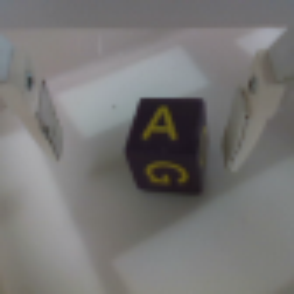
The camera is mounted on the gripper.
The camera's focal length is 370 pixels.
Dragging the tray at (71, 229) to the right in the image: away from the centre or toward the centre?
Answer: toward the centre
Nudging the tray at (71, 229) so it sits further from the image's vertical centre line means moving it which way, right or left?
Answer: left
